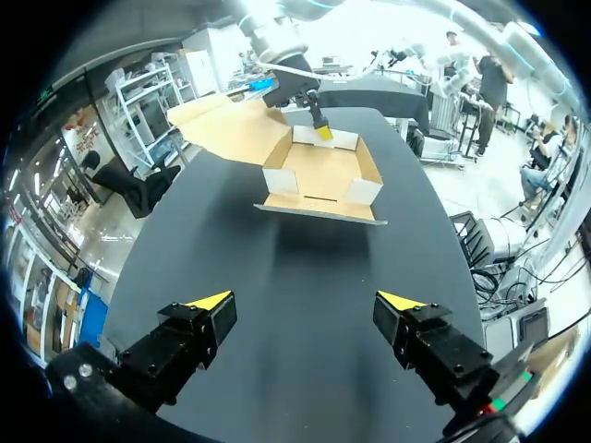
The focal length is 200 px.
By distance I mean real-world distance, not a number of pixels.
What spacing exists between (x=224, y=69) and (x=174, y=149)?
7.345ft

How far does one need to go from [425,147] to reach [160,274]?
1.898m

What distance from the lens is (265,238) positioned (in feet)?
1.017

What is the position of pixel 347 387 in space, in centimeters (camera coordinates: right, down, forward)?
(4.8, 17.5, 15.7)

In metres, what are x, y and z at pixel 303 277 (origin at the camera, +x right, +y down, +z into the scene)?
(-0.001, 0.066, 0.257)

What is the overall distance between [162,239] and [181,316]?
0.400 meters

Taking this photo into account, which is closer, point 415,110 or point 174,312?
point 174,312

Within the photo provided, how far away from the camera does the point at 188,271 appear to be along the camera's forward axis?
28.9cm

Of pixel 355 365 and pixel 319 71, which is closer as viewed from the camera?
pixel 355 365

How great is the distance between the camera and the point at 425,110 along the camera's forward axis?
932mm

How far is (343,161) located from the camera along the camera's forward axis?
357 mm

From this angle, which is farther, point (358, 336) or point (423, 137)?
point (423, 137)

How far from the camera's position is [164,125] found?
213.3 centimetres

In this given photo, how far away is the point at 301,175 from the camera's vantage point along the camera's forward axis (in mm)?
306

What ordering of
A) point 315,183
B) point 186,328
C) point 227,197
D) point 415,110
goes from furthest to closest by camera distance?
point 415,110 → point 227,197 → point 315,183 → point 186,328

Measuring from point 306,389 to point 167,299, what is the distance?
26.1 centimetres

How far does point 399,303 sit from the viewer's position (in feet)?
0.282

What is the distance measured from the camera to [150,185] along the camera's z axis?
1.286m

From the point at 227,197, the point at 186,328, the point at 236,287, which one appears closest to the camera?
the point at 186,328

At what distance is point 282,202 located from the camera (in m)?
0.244

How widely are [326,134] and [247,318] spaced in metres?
0.359

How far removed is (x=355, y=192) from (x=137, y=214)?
1.762 metres

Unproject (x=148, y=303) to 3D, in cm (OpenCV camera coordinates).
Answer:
(-28.9, 13.9, 25.5)
